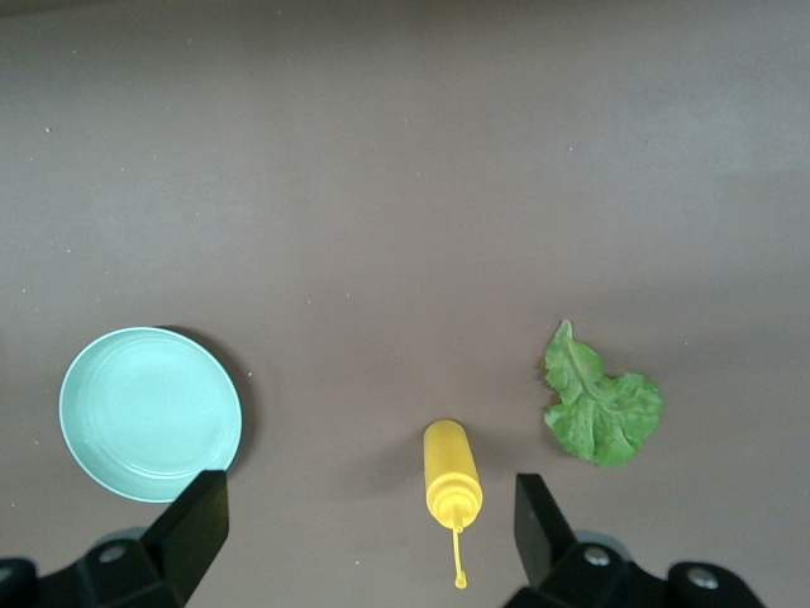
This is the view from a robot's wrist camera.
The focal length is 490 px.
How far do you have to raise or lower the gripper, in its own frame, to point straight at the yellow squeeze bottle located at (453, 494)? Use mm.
down by 123
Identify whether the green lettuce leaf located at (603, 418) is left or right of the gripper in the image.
right
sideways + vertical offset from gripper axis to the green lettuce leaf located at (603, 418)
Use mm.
right by 227; down by 105
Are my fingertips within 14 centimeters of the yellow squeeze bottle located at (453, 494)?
No
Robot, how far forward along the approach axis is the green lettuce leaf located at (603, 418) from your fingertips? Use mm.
357
